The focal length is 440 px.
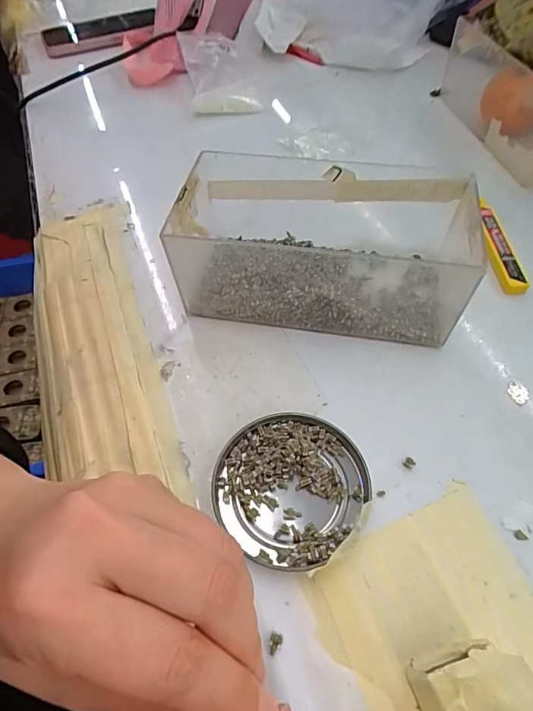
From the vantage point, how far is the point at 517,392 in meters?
0.26

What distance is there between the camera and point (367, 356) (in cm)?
27.8

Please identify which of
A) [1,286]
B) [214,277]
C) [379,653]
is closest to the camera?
[379,653]

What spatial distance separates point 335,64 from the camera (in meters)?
0.51

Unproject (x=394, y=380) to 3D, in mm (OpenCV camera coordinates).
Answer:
(79, 16, 269)

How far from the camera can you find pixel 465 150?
0.42 m

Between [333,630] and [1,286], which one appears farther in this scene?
[1,286]

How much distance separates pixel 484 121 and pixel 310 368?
31.7 cm

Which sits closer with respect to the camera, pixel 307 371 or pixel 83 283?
pixel 307 371

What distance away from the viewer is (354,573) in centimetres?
20.8

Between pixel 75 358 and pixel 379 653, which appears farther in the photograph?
pixel 75 358

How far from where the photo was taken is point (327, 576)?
8.16 inches

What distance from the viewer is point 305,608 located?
200mm

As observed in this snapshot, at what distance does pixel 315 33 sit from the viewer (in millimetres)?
546

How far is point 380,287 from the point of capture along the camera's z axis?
1.003ft

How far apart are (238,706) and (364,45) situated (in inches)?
22.92

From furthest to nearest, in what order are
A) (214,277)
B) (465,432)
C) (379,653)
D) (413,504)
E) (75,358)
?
1. (214,277)
2. (75,358)
3. (465,432)
4. (413,504)
5. (379,653)

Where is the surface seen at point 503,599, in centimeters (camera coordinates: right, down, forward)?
(10.9, 11.2, 20.0)

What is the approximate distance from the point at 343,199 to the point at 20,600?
0.28m

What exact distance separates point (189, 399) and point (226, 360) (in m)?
0.04

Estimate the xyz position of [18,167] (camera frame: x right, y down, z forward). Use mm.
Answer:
(-458, -347, 805)

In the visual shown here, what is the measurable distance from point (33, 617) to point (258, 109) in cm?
47.8

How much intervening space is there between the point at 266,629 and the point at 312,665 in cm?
2.4
